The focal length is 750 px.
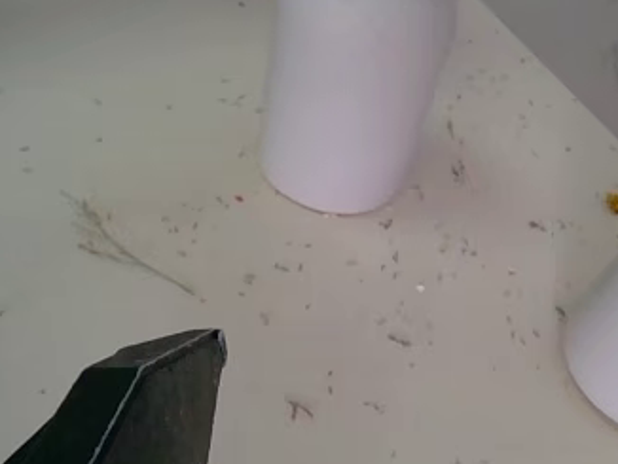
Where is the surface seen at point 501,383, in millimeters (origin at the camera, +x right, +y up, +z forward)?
(83, -66, 316)

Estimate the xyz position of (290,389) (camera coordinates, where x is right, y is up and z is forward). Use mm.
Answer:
(-7, -62, 297)

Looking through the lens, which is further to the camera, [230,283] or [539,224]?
[539,224]

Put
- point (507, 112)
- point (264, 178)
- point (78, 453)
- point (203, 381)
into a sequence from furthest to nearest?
point (507, 112), point (264, 178), point (203, 381), point (78, 453)

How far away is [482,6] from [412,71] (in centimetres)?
25.3

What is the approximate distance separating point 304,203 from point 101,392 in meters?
0.290

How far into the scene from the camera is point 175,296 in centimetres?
32.0

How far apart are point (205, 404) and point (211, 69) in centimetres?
35.0

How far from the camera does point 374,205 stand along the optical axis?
37.1 centimetres

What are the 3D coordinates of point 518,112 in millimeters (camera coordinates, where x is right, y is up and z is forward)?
(128, 73, 453)

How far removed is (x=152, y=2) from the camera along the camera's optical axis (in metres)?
0.465

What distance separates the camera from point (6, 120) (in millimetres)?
375

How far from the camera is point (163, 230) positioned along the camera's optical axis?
1.127 ft

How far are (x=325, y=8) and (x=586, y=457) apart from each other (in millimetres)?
210

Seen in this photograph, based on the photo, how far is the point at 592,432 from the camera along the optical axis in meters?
0.306

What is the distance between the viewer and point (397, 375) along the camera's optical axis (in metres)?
0.310

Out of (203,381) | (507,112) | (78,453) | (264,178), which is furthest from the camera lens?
(507,112)

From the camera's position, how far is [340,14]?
29.7cm

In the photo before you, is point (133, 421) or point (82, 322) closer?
point (133, 421)

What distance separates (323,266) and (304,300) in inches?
0.89

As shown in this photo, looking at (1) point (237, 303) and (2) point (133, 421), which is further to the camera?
(1) point (237, 303)

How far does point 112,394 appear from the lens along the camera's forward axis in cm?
7.6

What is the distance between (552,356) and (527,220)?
0.087 meters
